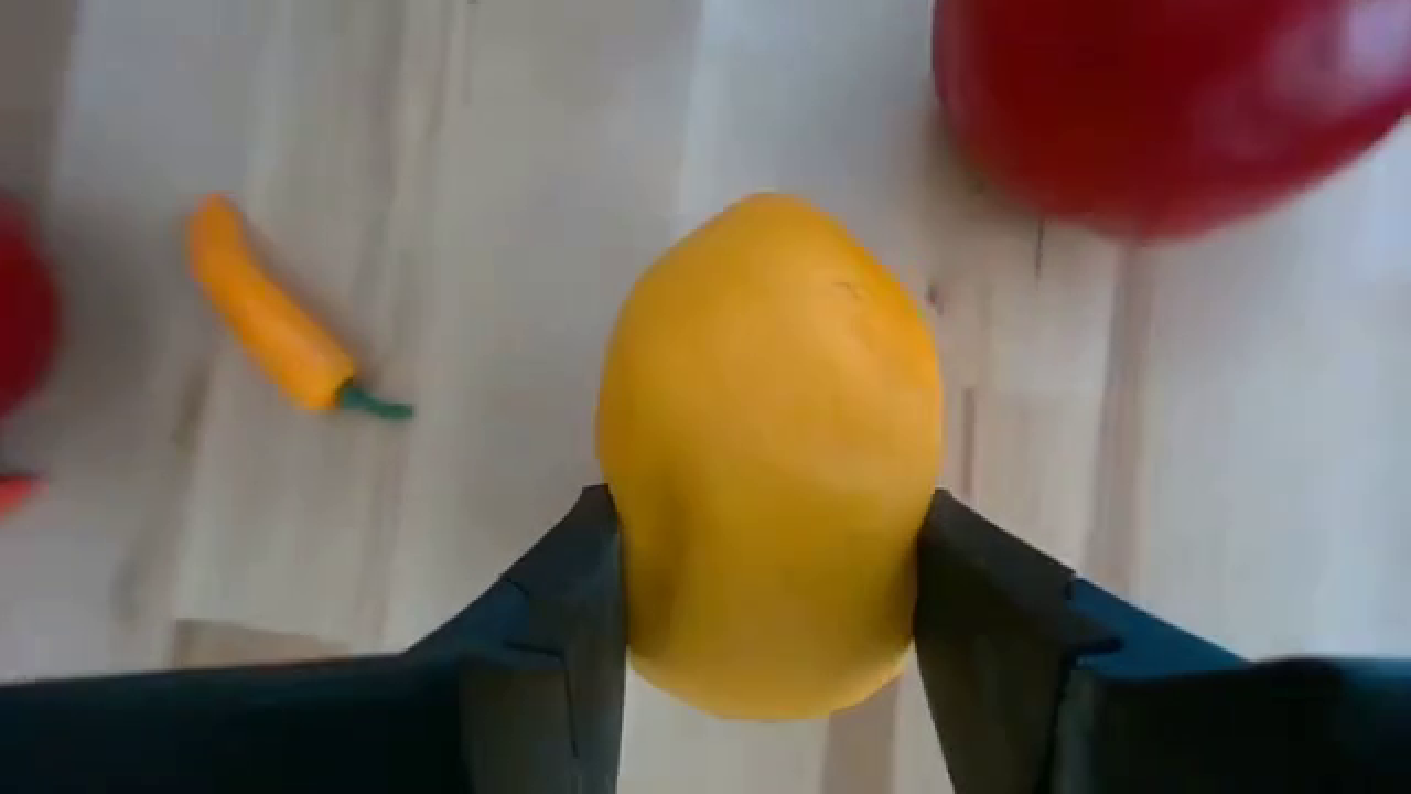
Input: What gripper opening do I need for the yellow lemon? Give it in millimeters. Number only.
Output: 45
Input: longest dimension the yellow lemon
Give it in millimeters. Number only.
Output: 73
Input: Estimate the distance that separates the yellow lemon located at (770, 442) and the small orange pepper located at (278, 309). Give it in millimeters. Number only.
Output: 106
